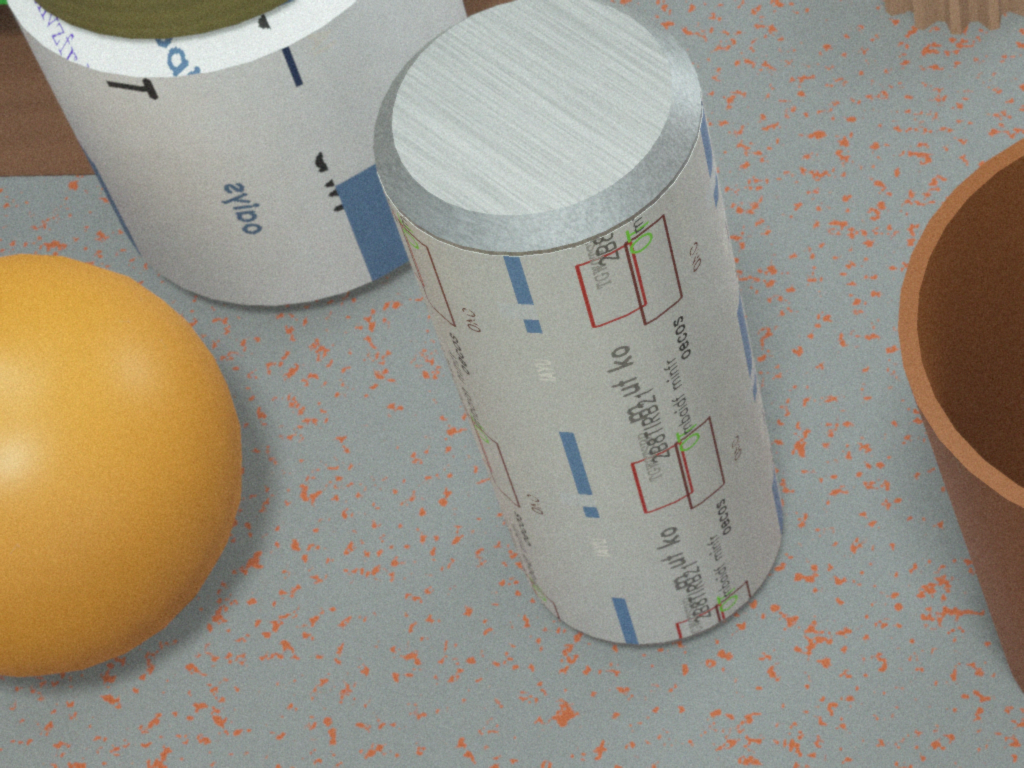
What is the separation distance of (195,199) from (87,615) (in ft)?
0.319

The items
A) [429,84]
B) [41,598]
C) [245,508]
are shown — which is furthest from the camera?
[245,508]

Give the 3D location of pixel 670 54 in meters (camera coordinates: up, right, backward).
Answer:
(0.052, 0.025, -0.398)

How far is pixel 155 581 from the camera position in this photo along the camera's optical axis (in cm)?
47.4

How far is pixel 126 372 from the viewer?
467 mm

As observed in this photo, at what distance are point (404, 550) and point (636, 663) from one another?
5.6cm

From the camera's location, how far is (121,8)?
47.9 cm

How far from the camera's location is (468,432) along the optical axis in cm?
52.7

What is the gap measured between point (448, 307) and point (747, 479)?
81 mm

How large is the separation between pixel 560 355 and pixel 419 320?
0.143 meters

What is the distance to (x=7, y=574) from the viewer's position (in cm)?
45.9

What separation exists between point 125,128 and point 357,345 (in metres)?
0.073

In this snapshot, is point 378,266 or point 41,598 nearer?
point 41,598

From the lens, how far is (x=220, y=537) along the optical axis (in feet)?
1.603

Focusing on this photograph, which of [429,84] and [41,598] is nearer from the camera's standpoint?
[429,84]

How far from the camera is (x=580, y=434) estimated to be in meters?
0.426

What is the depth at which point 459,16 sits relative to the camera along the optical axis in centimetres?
53.6

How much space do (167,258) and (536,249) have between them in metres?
0.182

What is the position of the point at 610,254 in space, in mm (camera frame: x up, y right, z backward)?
(20, 15, -388)

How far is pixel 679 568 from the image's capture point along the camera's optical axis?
1.524 feet

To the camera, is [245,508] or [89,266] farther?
[245,508]

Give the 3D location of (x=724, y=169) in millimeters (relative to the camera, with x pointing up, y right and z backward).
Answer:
(47, 47, -554)

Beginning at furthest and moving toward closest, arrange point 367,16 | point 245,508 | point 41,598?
point 245,508 > point 367,16 > point 41,598
